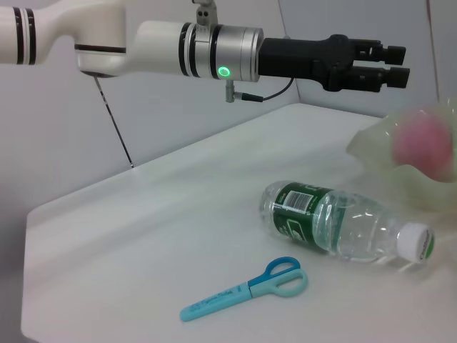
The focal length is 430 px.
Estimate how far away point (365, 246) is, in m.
0.38
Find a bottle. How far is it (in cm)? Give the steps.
Pixel: (346, 224)
Edge pixels: (262, 195), (430, 254)
Span in pixels = √((430 - 262)² + (254 - 195)²) = 178 px
Physical span ≈ 17.9 cm
Distance from the camera = focal length · physical span / span in pixels = 430 · 17.9 / 178 = 43.2 cm
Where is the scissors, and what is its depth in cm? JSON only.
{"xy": [265, 284], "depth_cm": 40.7}
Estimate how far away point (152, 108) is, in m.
0.87
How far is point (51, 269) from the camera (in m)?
0.58
